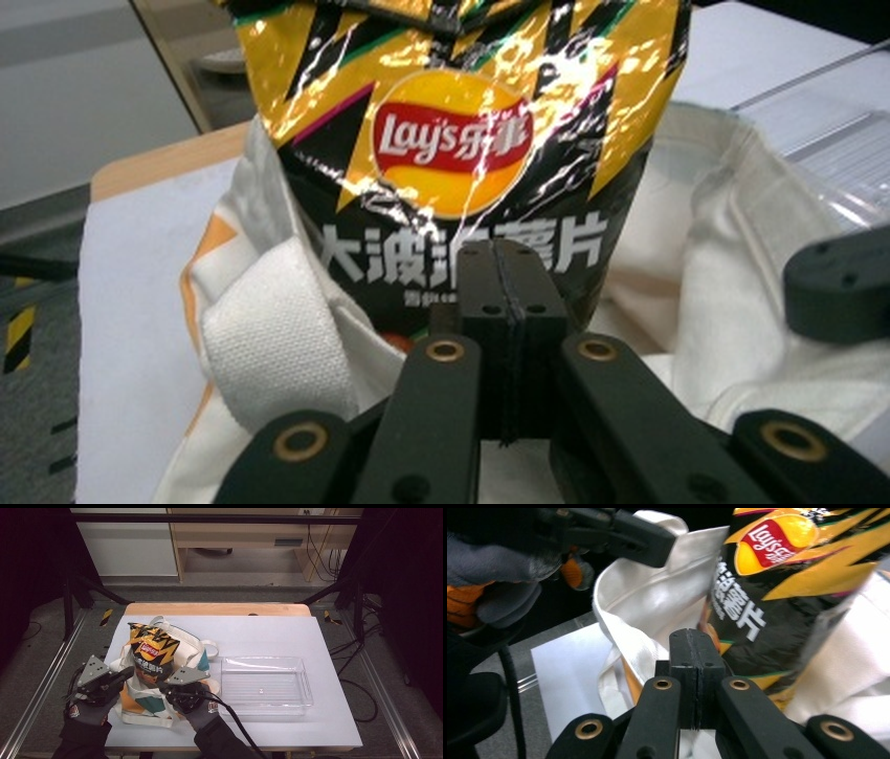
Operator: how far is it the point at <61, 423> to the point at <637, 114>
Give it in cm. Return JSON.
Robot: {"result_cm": 118.5}
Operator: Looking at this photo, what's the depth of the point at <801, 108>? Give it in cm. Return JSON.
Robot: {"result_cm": 43.2}
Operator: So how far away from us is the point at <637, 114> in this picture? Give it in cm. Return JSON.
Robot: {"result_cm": 15.8}
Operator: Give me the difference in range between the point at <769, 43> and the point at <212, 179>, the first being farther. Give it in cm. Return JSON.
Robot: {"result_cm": 12.4}
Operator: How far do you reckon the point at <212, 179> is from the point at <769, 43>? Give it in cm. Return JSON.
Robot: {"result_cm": 62.2}
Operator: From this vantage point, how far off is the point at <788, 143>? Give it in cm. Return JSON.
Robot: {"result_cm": 39.4}
